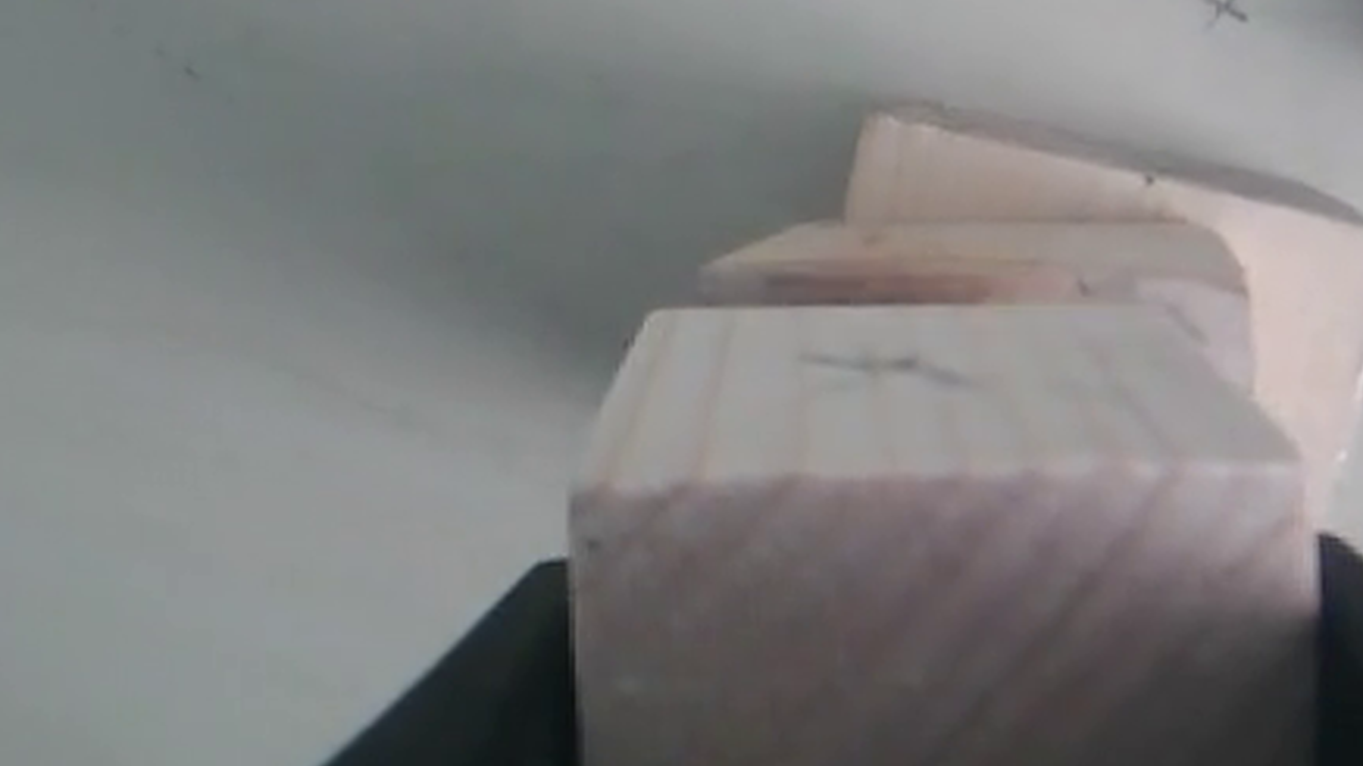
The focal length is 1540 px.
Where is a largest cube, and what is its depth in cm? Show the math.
Position in the image: (948, 586)
Endpoints: (579, 676), (1311, 676)
Apparent size = 1311 - 579 = 732 px
Physical size: about 4.8 cm
Distance from the camera = focal length * physical size / apparent size = 1540 * 4.8 / 732 = 10.1 cm
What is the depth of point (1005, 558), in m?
0.100
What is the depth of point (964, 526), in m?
0.099
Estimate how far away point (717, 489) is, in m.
0.098
